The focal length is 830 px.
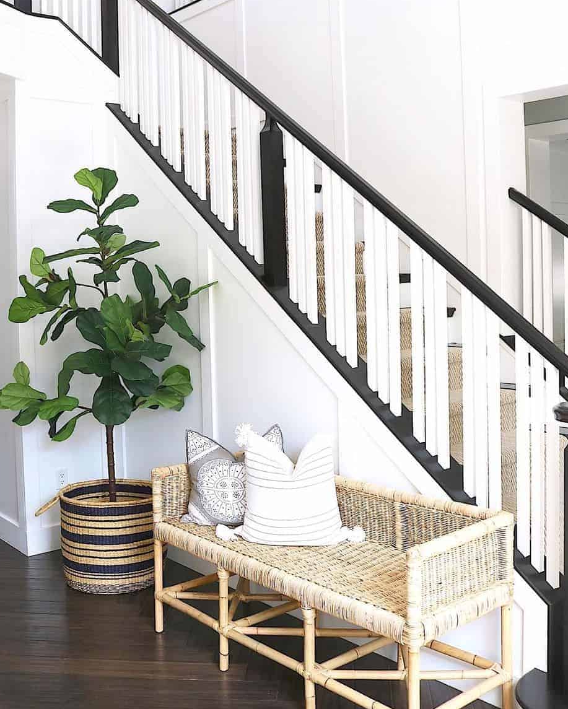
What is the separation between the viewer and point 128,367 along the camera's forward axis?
349 centimetres

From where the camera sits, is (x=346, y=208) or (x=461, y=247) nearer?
(x=346, y=208)

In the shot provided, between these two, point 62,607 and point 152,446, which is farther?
point 152,446

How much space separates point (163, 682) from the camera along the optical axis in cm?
281

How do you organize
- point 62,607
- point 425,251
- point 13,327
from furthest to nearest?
1. point 13,327
2. point 62,607
3. point 425,251

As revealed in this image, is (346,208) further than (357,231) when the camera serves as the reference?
No

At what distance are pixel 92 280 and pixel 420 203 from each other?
1.74 meters

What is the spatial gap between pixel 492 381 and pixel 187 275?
1.79 m

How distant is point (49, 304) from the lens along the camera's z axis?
3.61 metres

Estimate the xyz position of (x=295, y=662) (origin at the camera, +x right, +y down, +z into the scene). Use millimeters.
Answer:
(35, 972, 2597)

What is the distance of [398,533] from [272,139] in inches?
63.3

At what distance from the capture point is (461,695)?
2.38m

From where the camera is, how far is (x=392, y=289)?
9.37 ft

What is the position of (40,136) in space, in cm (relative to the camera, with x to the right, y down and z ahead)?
(-121, -108, 409)

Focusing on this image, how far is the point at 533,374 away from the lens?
247 cm

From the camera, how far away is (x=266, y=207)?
3.36 meters

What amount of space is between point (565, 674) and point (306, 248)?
1742 millimetres

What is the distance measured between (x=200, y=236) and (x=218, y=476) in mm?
1201

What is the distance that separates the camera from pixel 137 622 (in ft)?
10.9

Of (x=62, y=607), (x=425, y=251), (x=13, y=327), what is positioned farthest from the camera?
(x=13, y=327)

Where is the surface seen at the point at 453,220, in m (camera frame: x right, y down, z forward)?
(0.84, -0.67, 4.13)

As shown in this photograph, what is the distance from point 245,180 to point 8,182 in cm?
133

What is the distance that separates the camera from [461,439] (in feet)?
10.7
